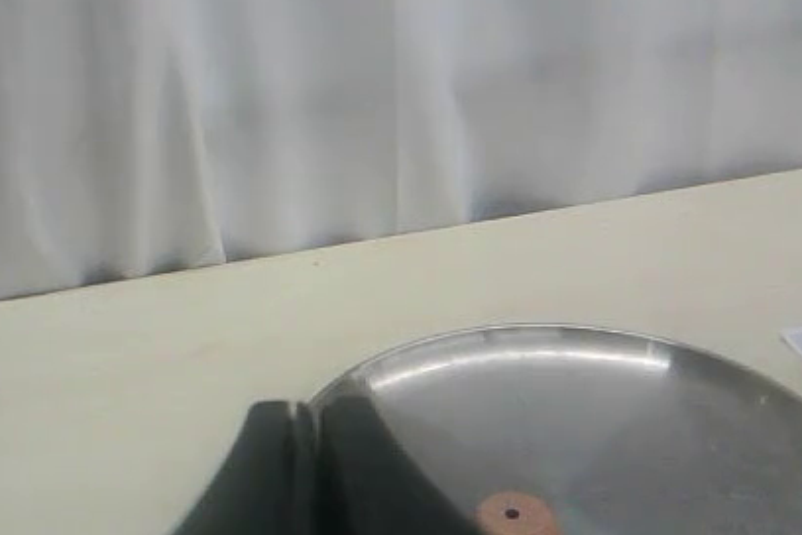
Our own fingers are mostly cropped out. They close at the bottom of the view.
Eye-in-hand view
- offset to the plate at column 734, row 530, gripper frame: right: 0.172 metres, down: 0.173 metres, forward: 0.233 metres
